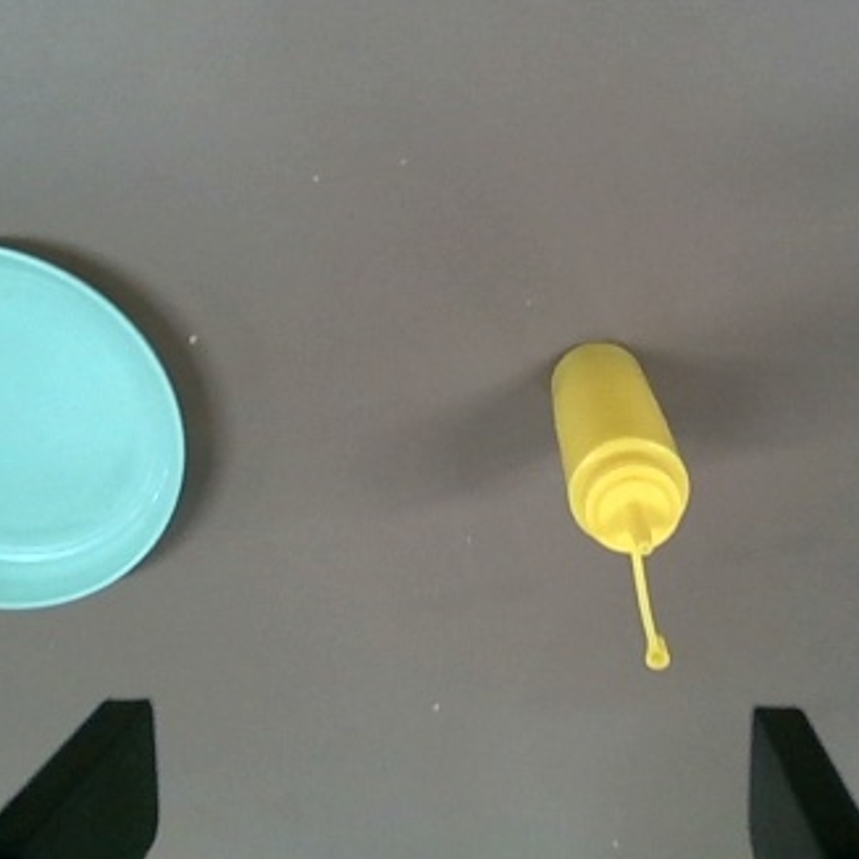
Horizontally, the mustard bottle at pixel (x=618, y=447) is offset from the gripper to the right.
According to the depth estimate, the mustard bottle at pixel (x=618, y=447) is 39.9 cm from the camera.
